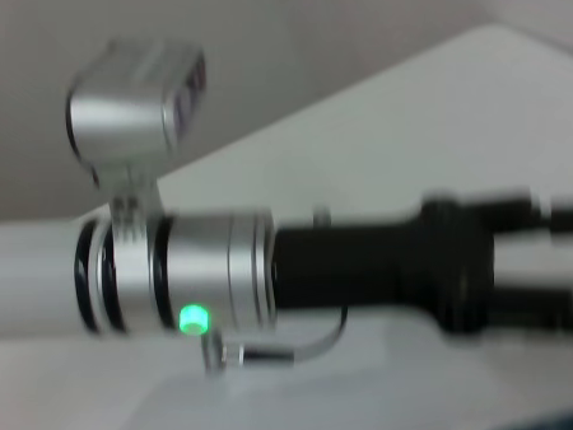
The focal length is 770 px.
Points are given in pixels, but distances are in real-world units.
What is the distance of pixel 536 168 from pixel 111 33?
1.001m

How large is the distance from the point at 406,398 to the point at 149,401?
167mm

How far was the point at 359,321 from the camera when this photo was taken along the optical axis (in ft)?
1.542

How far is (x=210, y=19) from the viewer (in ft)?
4.705

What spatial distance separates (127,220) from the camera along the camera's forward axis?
0.314 m

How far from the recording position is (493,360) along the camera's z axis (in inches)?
16.08

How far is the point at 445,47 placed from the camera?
2.380 feet

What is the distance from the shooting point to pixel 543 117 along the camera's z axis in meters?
0.575

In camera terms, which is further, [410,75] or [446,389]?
[410,75]

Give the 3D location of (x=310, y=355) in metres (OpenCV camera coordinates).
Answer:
(0.014, 0.084, 0.461)

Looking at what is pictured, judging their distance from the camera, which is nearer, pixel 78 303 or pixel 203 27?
pixel 78 303

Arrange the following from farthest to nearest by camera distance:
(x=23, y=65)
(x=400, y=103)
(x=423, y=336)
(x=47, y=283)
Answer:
(x=23, y=65) → (x=400, y=103) → (x=423, y=336) → (x=47, y=283)

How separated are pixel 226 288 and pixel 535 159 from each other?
0.308m

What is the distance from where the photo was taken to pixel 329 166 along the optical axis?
63.0 centimetres

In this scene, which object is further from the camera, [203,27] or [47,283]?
[203,27]

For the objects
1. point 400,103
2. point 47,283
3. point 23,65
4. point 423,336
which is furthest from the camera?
point 23,65

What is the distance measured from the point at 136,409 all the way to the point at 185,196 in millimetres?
239

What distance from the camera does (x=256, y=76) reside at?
1.533 m

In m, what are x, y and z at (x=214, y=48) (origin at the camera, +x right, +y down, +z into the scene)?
(-0.137, -0.316, 1.466)

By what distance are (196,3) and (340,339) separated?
1069 mm

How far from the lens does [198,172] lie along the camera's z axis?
0.703m

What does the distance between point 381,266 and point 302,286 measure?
0.108 ft

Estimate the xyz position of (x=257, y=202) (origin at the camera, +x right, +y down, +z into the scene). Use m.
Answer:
(-0.023, -0.010, 0.622)
